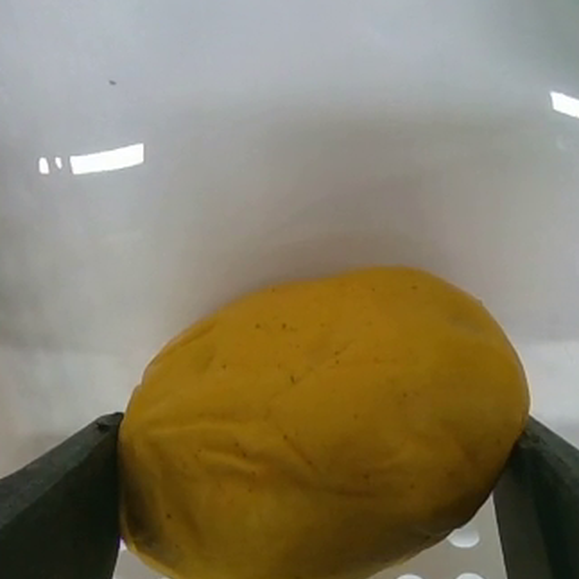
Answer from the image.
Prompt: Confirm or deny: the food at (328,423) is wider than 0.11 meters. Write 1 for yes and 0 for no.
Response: 0

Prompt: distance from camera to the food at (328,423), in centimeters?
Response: 11

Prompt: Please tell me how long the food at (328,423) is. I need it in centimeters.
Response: 8

